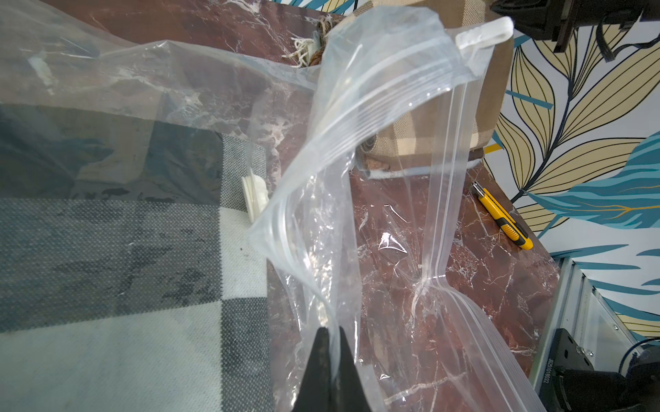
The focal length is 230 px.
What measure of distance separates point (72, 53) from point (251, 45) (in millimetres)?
206

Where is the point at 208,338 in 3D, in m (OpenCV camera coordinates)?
(-0.090, 0.093, 0.172)

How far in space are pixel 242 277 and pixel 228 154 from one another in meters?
0.131

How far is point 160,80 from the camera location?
0.262 metres

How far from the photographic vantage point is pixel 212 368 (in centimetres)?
16.6

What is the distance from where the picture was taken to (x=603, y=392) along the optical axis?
28.4 centimetres

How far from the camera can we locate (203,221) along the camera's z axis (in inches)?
8.12

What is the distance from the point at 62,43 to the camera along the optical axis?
0.230 metres

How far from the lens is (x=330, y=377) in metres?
0.071

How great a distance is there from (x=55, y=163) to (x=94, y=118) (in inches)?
2.11

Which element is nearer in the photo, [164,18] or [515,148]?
[164,18]

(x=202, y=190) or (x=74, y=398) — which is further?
(x=202, y=190)

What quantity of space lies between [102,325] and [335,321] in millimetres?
173

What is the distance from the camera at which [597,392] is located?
0.288 metres

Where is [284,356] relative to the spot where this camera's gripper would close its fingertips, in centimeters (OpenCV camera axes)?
(-3.8, 6.8, 9.7)

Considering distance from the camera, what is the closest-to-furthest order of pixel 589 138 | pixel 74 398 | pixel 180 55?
pixel 74 398 < pixel 180 55 < pixel 589 138

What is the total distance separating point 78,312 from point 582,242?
0.805m

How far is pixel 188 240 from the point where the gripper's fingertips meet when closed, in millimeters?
157

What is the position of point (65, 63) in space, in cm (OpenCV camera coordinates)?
(-25.6, -12.9, 22.3)

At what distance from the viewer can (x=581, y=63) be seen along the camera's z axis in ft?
1.390

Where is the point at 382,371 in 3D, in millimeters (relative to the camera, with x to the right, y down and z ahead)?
(54, 158, 234)

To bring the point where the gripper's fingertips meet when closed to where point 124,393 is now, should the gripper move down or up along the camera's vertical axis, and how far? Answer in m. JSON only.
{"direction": "down", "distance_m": 0.061}

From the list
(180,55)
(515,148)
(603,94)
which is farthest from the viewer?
(515,148)

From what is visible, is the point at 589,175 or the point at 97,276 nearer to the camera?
the point at 97,276

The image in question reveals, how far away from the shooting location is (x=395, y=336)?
0.257 metres

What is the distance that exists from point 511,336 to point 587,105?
0.430 metres

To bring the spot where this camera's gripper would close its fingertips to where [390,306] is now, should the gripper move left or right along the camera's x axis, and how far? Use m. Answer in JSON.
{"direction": "right", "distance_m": 0.072}
